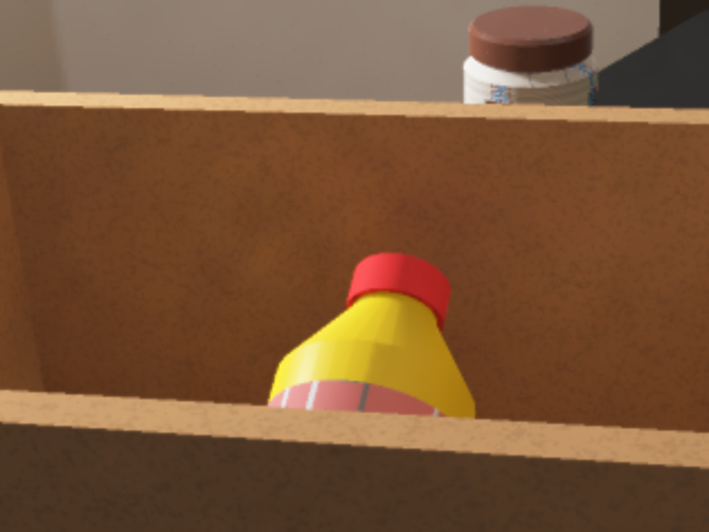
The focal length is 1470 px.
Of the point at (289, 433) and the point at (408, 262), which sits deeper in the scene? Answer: That would be the point at (408, 262).
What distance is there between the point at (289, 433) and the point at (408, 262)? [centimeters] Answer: About 14.2 cm, straight-line.
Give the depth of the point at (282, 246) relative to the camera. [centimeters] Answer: The camera is 49.8 cm from the point at (282, 246).
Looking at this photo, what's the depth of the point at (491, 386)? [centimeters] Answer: That's 50.5 cm.
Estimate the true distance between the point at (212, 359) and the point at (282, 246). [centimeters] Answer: Around 5.4 cm.
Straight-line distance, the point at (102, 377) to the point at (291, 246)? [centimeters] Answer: Somewhere around 9.3 cm.
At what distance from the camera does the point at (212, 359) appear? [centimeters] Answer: The point at (212, 359) sits about 52.4 cm away.
